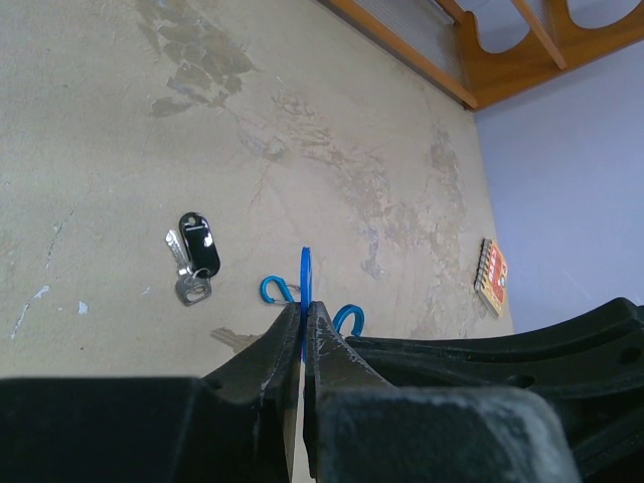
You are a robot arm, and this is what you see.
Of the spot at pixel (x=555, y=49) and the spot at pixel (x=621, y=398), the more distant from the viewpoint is the spot at pixel (x=555, y=49).
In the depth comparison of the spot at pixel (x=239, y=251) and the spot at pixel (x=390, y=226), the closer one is the spot at pixel (x=239, y=251).
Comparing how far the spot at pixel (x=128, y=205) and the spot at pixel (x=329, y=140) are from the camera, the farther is the spot at pixel (x=329, y=140).
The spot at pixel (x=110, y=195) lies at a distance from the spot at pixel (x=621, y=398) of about 27.3 cm.
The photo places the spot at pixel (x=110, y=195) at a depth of 24.7 cm.
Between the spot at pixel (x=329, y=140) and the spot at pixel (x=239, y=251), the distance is 16.8 cm.
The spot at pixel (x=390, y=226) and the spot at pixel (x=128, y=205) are 28.8 cm apart.
